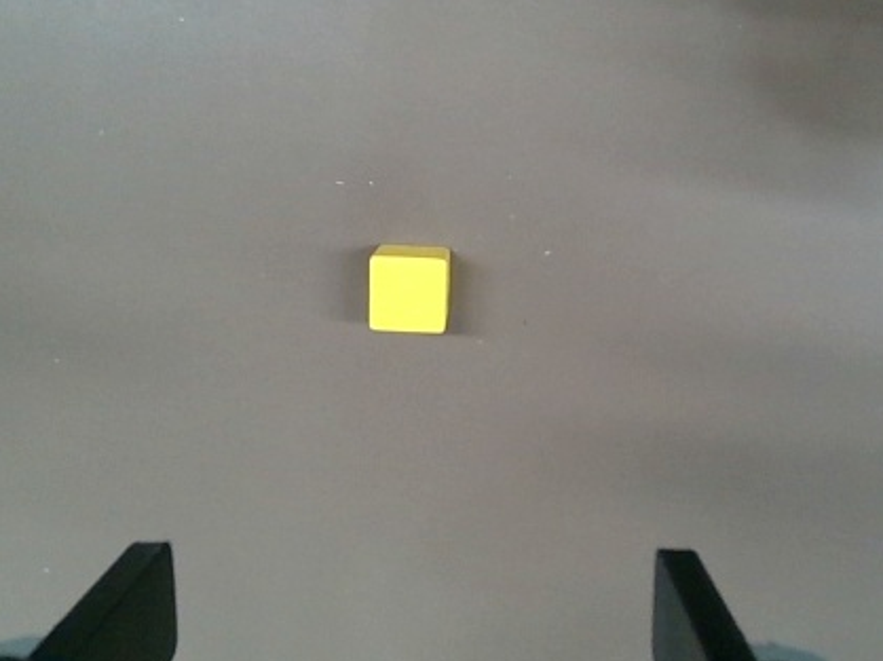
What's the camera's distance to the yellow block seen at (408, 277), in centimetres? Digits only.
52.2
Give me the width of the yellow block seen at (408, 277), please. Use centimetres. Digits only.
5.0
